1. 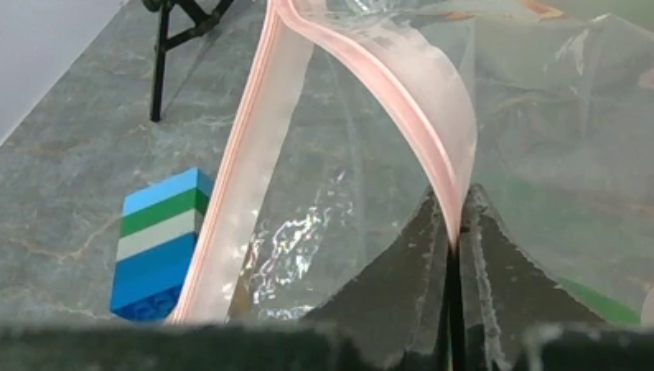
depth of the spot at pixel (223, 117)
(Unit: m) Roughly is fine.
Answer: about 0.62 metres
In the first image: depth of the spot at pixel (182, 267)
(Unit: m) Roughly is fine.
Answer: about 0.50 metres
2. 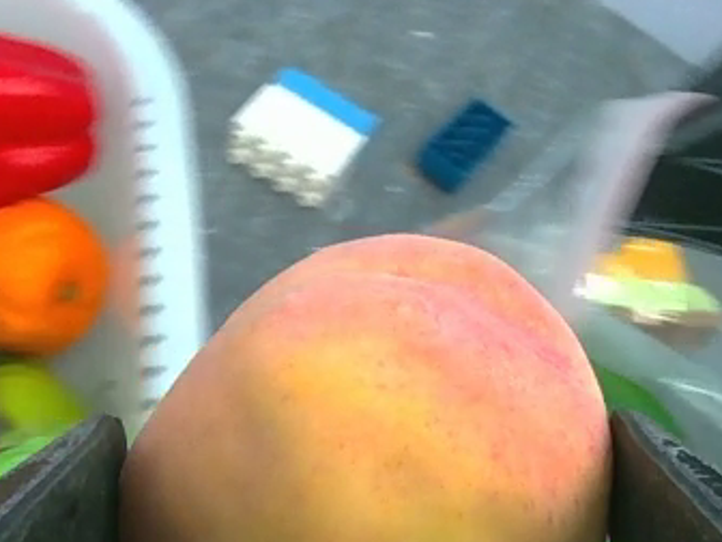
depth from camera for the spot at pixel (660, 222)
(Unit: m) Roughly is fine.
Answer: about 0.26 metres
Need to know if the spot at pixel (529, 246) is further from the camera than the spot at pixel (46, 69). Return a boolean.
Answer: false
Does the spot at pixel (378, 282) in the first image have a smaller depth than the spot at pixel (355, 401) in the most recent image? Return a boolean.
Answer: true
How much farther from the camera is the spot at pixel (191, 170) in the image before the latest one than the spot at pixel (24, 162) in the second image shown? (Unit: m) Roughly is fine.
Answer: 0.18 metres
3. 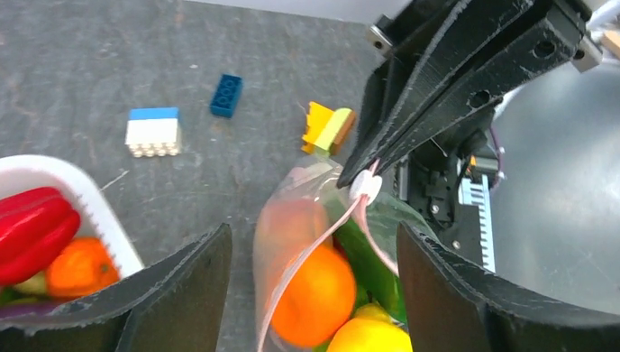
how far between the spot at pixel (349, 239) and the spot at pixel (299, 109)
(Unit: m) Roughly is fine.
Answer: about 0.35 metres
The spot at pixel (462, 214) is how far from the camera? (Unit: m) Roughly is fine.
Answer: about 0.53 metres
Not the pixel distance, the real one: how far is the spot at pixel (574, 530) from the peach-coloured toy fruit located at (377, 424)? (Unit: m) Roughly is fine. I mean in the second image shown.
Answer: about 0.03 metres
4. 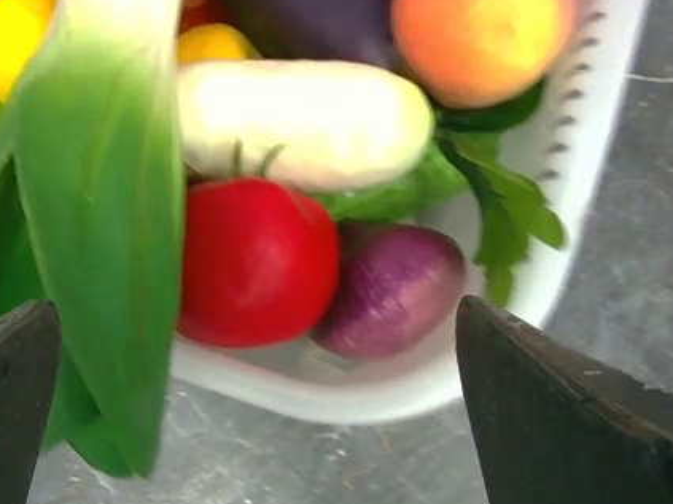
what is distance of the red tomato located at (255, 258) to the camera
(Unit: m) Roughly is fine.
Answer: about 0.26 metres
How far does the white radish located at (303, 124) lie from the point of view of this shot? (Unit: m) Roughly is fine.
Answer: about 0.28 metres
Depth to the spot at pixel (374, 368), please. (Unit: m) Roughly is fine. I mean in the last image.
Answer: about 0.28 metres
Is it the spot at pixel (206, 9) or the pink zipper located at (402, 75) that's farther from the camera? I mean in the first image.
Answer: the spot at pixel (206, 9)
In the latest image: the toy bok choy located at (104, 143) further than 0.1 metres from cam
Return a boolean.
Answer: true
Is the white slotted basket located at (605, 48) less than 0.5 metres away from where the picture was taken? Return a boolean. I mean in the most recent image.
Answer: true
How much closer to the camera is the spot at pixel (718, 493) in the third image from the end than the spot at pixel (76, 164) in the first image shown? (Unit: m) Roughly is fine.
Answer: 0.58 metres
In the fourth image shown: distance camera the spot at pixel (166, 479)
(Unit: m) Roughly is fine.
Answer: about 0.40 metres
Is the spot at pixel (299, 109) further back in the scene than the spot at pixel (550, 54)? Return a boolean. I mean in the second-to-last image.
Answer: true
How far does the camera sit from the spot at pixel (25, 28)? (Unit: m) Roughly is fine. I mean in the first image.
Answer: about 0.83 metres
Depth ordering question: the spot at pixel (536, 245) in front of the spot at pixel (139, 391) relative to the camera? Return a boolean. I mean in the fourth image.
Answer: false
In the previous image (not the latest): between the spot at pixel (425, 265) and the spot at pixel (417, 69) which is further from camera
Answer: the spot at pixel (417, 69)
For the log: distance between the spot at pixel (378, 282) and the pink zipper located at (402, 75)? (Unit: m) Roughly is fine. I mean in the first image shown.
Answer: about 0.05 metres
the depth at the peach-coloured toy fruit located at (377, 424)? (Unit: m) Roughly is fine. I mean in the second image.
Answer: about 0.12 metres
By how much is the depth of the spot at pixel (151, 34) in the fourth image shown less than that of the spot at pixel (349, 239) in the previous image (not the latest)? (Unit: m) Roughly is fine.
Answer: 0.05 metres
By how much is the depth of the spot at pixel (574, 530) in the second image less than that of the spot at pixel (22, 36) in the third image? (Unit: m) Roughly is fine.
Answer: 0.51 metres
